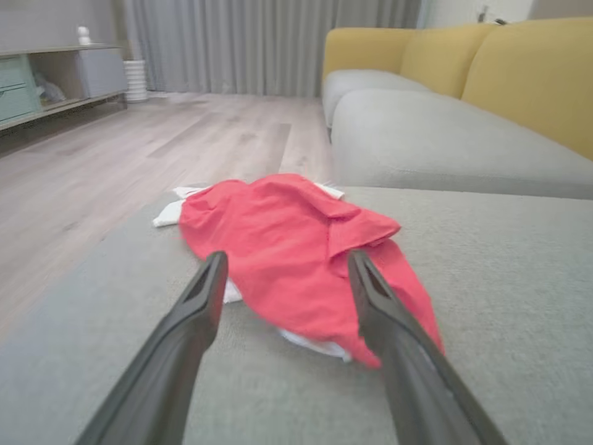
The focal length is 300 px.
estimated 3D distance, the point at (501, 296) to the point at (476, 356) - 6.9 centimetres
depth of the point at (238, 362) - 19.0 centimetres
the point at (116, 125) z distance from camera - 209.6 centimetres
sensor-to-point at (476, 356) distance - 19.6 centimetres
